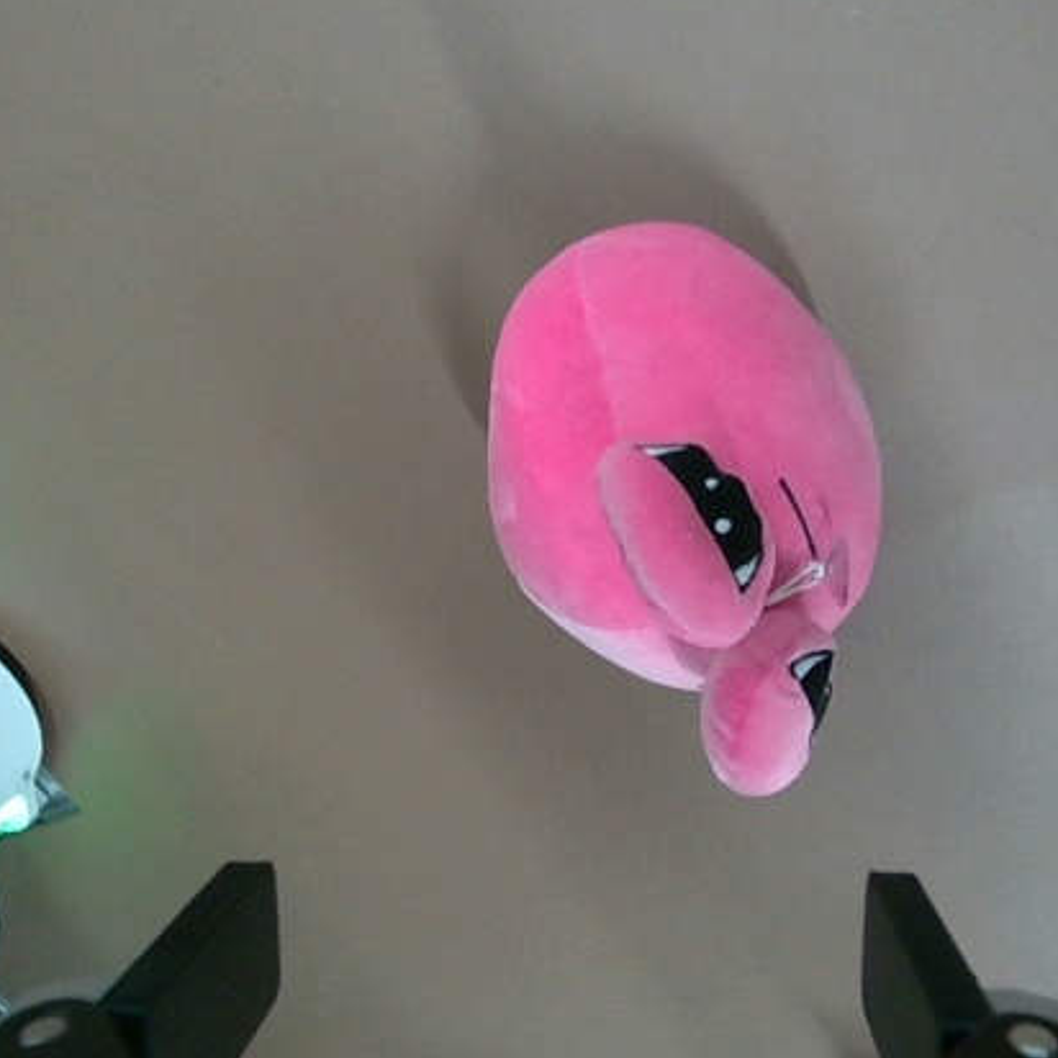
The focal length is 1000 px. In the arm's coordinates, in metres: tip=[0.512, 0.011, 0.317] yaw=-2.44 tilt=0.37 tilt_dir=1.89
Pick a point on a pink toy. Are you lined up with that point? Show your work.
Pink toy: at (666, 478)
Where the gripper would land: (656, 601)
Gap right in the image ≈ 0.000 m
Gap up in the image ≈ 0.028 m
Image right, in the arm's axes = (cos(yaw), sin(yaw)) = (cos(-2.44), sin(-2.44)) = (-0.764, -0.645)
Image up, in the arm's axes = (-sin(yaw), cos(yaw)) = (0.645, -0.764)
Move = gap right × image right + gap up × image up = 0.000 × (-0.764, -0.645) + 0.028 × (0.645, -0.764) = (0.018, -0.021) m
Target = tip + move = (0.512, 0.011) + (0.018, -0.021) = (0.530, -0.010) m
Length of the move = √(0.018² + (-0.021)²) = 0.028 m
Lined up (within 0.02 m)? 0.028 ≥ 0.02, so no
